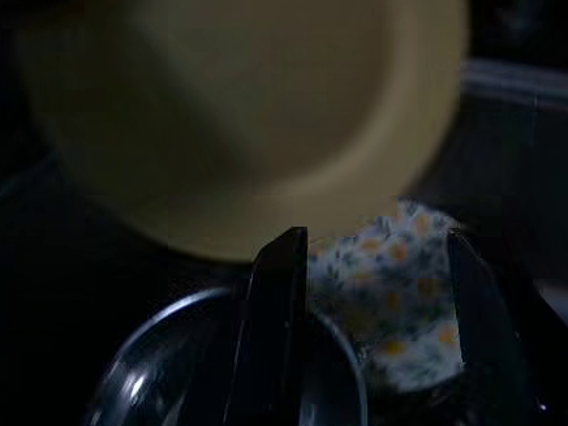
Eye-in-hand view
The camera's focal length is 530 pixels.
[request] Would you say the flowered plate at pixel x=394, y=298 or pixel x=26, y=226 is farther from the camera?
[reply] the flowered plate at pixel x=394, y=298
[request] How far away does pixel x=566, y=113 sit from the point where this was shot? Measure in cm. A rough figure will do.
[reply] approx. 36 cm
[request] what's the real distance pixel x=566, y=113 to the flowered plate at pixel x=394, y=298
Measure in cm. A rough figure will do.
[reply] approx. 19 cm
[request] In this picture, how far from the camera is pixel x=121, y=196? Measure in cm. A rough figure will do.
[reply] approx. 25 cm
[request] If you measured from the camera, would pixel x=511, y=325 or pixel x=110, y=194 be closer?
[reply] pixel x=511, y=325
[request] Measure how far pixel x=121, y=196 and pixel x=26, y=226 are from each other. Measure in cm. A rough figure will do.
[reply] approx. 9 cm
